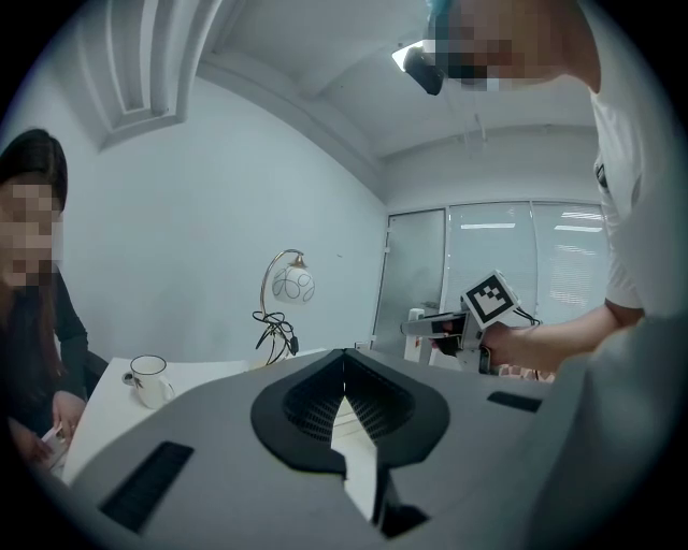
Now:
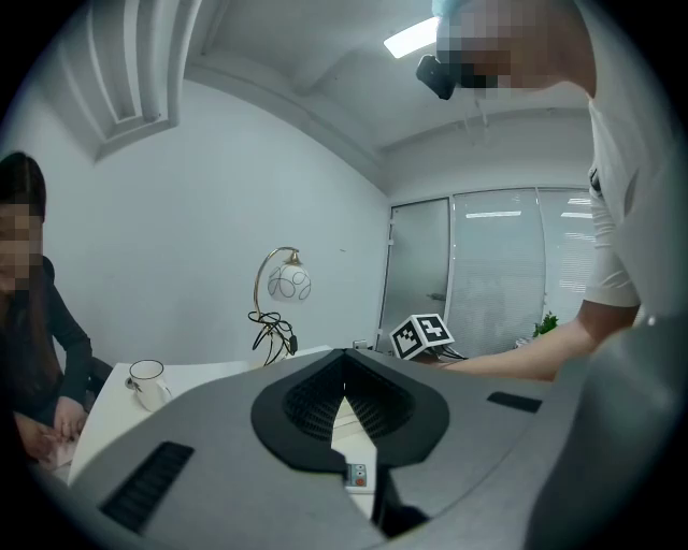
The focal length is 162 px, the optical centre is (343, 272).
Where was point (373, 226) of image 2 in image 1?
[370, 233]
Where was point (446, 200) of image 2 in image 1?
[443, 211]
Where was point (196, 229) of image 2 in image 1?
[196, 227]
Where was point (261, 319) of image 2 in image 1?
[266, 319]
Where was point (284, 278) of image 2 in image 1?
[289, 280]
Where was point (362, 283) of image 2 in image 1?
[358, 289]
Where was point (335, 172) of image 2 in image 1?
[336, 179]
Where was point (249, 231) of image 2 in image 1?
[250, 232]
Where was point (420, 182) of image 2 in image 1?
[418, 192]
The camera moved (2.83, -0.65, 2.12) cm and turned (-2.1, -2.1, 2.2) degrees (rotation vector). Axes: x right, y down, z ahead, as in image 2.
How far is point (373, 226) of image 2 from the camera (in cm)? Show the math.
Match in image 1: (370, 233)
Lens distortion: small
With the camera's turn undone = (370, 233) rotated by (2.1, 2.1, -2.2) degrees = (375, 225)
Shift in x = 375 − 373 = 2 px, too small to triangulate
Depth ≈ 218.8 cm
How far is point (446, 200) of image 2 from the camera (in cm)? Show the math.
Match in image 1: (443, 211)
Lens distortion: too large to triangulate
Depth ≈ 184.9 cm
